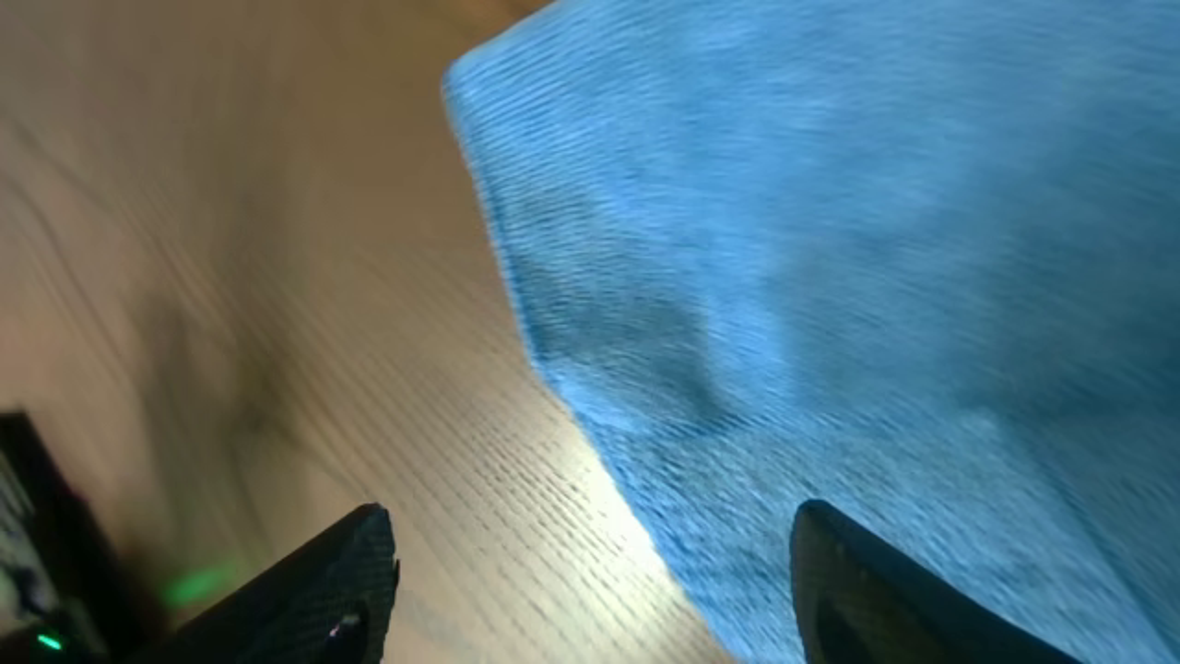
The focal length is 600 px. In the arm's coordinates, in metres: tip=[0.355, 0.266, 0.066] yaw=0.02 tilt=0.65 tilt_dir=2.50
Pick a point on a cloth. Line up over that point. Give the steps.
Cloth: at (830, 196)
Spot straight below the gripper: (727, 451)
Gap right in the image ~ 0.024 m
Gap up in the image ~ 0.065 m
Image right, in the arm's axes = (cos(yaw), sin(yaw)) = (cos(0.02), sin(0.02)) = (1.000, 0.020)
Image up, in the arm's axes = (-sin(yaw), cos(yaw)) = (-0.020, 1.000)
Move = gap right * image right + gap up * image up = 0.024 * (1.000, 0.020) + 0.065 * (-0.020, 1.000) = (0.023, 0.065) m
Goal = tip + move = (0.355, 0.266) + (0.023, 0.065) = (0.378, 0.331) m
Distance to move = sqrt(0.023**2 + 0.065**2) = 0.069 m
Lined up already (within 0.02 m)? 0.069 >= 0.02, so no
